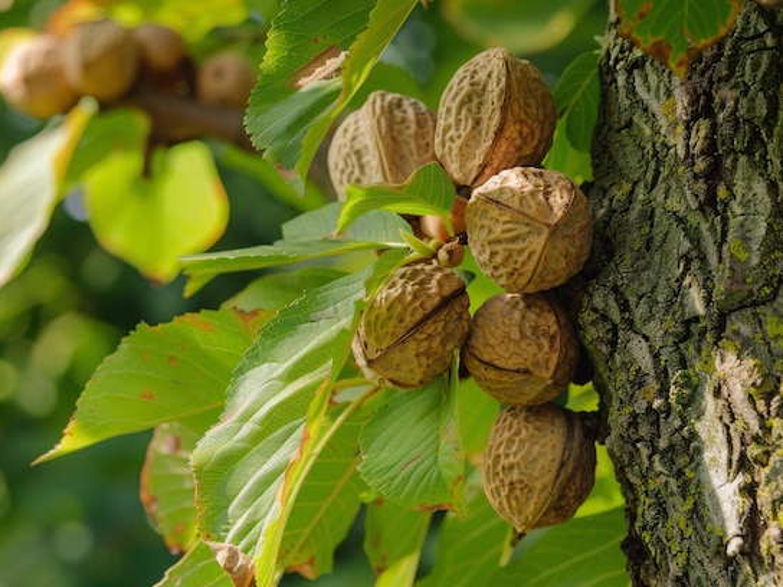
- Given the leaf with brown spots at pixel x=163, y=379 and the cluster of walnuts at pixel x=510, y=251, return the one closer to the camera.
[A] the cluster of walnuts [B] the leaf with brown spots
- A
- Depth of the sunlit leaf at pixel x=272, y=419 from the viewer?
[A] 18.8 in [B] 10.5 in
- A
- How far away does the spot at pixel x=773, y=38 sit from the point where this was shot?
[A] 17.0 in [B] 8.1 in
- A
